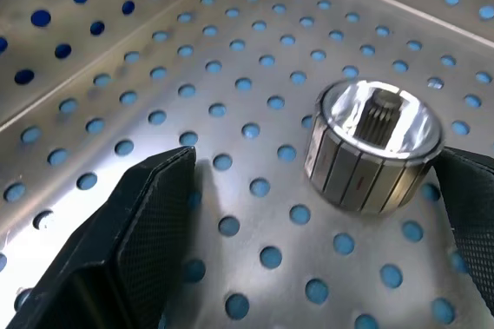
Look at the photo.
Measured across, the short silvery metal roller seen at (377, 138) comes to 3.1cm.
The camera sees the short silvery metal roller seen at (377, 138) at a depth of 8.8cm.
